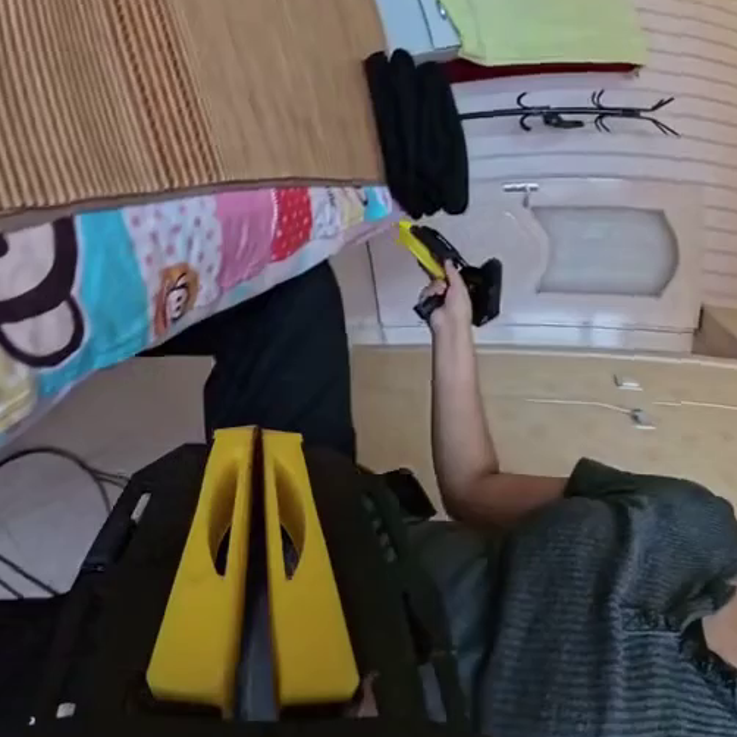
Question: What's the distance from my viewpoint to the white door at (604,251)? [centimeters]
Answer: About 241.4 centimeters.

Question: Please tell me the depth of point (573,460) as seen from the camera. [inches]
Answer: About 47.9 inches.

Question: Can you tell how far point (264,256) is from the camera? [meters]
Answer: About 0.511 meters.

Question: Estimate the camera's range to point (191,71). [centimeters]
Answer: About 35.6 centimeters.

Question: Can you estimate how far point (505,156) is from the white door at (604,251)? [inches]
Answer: About 31.9 inches.

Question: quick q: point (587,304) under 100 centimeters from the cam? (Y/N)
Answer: N.

